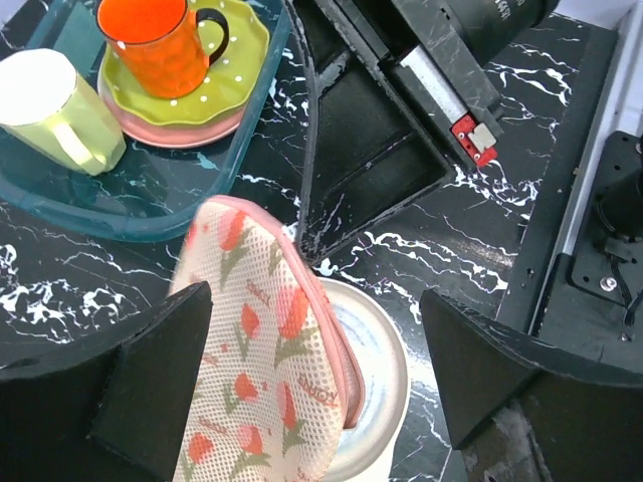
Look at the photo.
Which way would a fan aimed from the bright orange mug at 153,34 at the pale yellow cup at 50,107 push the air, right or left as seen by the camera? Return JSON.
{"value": "left"}
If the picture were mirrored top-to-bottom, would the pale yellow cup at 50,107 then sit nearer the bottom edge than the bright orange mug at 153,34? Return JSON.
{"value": "no"}
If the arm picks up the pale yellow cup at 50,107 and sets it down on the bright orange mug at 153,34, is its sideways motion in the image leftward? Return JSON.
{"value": "no"}
